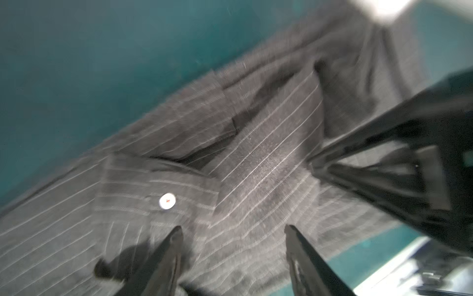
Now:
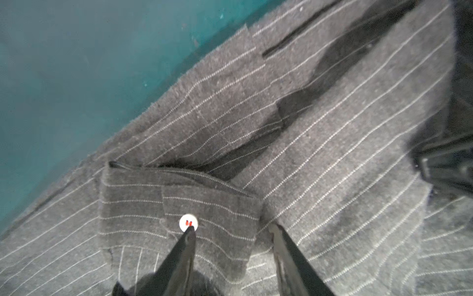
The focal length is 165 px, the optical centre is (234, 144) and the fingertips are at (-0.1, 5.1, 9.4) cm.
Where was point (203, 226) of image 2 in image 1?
[179, 203]
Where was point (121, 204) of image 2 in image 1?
[117, 184]
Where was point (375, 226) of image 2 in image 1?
[292, 198]
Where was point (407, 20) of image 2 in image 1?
[294, 77]
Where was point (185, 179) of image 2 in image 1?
[167, 167]
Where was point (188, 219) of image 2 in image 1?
[168, 198]
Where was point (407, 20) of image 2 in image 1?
[294, 78]
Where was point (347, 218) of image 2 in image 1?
[277, 194]
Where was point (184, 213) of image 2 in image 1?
[165, 193]
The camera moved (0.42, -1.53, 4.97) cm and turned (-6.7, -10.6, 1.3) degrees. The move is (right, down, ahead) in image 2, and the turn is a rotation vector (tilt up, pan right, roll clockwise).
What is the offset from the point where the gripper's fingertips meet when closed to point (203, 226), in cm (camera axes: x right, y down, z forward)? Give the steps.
Match in image 1: (179, 203)
Lens distortion: small
Corrected for the turn = (179, 203) rotated by (6.7, 10.6, -1.3) degrees = (214, 181)
Shift in y = 181 - 226 = -45 px
Pixels from centre = 181 - 144 = 37 px
Depth = (focal length * move down - pixels from centre * move ahead) / shift = (165 * (-1.53) - 37 * 4.97) / (-45) = (-252.45 - 183.89) / (-45) = -436.34 / (-45) = 9.7 cm
Right of the camera: about -1.8 cm
Down from the camera: about 4.5 cm
Offset = (right, down, depth) - fingertips = (-1.8, 4.5, 9.7) - (-0.1, 5.1, 9.4) = (-1.7, -0.6, 0.3) cm
Between the fingers? maybe
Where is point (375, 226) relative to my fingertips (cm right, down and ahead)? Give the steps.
Match in image 1: (292, 198)
Lens distortion: small
Corrected for the turn = (292, 198) rotated by (6.7, 10.6, -1.3) degrees = (328, 179)
Shift in x = 328 - 375 = -47 px
Pixels from centre = 328 - 234 = 94 px
Depth = (focal length * move right - pixels from centre * move ahead) / shift = (165 * 0.42 - 94 * 4.97) / (-47) = (69.3 - 467.18) / (-47) = -397.88 / (-47) = 8.5 cm
Right of the camera: about 7.3 cm
Down from the camera: about 3.9 cm
Offset = (right, down, depth) - fingertips = (7.3, 3.9, 8.5) - (-0.1, 5.1, 9.4) = (7.4, -1.2, -0.9) cm
Between the fingers? no
